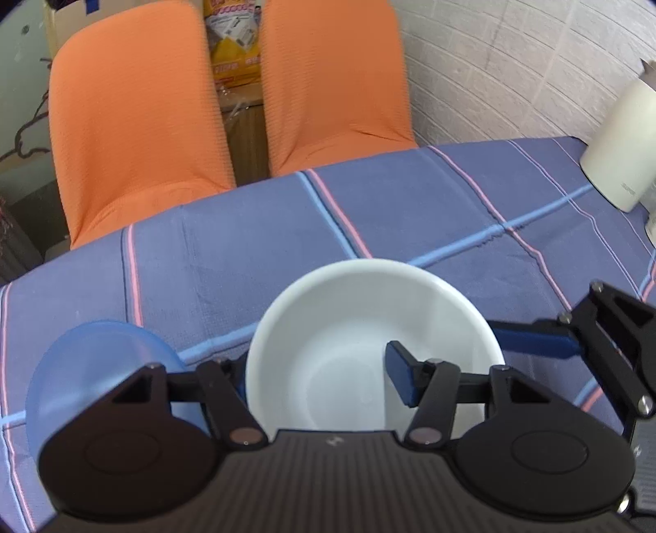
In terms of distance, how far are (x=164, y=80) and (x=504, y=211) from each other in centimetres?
55.4

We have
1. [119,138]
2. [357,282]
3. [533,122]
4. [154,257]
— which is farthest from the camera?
[533,122]

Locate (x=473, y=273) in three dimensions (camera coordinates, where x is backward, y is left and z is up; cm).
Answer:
(-20.8, -9.9, -0.1)

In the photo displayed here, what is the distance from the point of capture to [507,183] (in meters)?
0.283

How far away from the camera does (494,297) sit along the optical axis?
0.198 metres

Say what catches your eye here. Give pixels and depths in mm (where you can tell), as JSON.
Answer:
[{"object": "blue striped tablecloth", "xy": [369, 204], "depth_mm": 232}, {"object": "white bowl", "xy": [371, 349], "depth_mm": 147}, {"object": "translucent blue bowl", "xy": [98, 361], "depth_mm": 114}, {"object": "white thermos jug", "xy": [623, 143]}]

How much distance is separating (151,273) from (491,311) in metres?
0.232

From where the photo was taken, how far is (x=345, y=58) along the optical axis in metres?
0.552

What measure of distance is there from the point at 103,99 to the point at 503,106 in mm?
836

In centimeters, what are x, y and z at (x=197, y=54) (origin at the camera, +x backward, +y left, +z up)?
(-38.6, 24.4, 37.8)

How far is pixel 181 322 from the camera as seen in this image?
0.161 meters

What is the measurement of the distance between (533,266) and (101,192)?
696mm

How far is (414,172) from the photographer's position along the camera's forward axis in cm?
26.4

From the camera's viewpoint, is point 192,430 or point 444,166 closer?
point 192,430

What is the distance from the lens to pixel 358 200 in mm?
233

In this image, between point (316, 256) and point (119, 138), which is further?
point (119, 138)

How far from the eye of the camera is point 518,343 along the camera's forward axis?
13.9cm

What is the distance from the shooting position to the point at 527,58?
442 millimetres
